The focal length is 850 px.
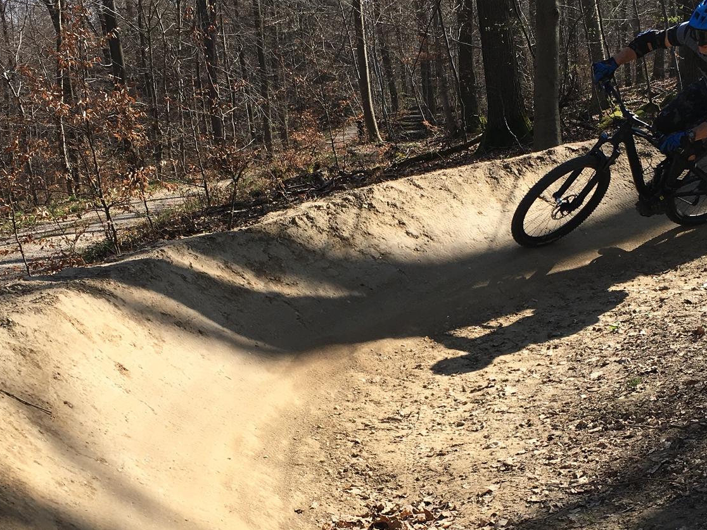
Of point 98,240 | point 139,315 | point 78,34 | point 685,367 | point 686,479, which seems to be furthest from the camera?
point 98,240

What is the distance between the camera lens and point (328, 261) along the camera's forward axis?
9.86 m

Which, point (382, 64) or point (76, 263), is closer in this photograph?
point (76, 263)

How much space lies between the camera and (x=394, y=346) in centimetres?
864

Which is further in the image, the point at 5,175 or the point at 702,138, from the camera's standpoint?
the point at 5,175

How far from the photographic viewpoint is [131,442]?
20.7 feet

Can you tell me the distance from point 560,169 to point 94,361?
5.24 metres

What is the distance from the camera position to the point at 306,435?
23.3 ft

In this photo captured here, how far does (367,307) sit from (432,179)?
252 centimetres

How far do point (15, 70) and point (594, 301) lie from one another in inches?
292

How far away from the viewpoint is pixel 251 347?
8.42 metres

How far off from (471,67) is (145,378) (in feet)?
37.9

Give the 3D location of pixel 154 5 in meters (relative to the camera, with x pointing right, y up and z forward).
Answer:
(-6.01, 7.83, 27.06)

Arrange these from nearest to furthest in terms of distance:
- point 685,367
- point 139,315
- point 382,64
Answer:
point 685,367, point 139,315, point 382,64

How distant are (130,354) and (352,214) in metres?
3.80

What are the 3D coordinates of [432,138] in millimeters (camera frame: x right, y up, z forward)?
(2025, 3181, 21944)

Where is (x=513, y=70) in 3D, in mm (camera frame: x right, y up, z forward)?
(2618, 3153, 14062)

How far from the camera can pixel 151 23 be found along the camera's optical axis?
3079cm

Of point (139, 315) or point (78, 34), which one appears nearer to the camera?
point (139, 315)

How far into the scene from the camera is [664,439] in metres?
5.78

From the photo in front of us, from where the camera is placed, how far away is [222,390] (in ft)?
24.9

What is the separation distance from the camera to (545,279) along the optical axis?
9432 mm

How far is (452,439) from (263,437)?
156cm
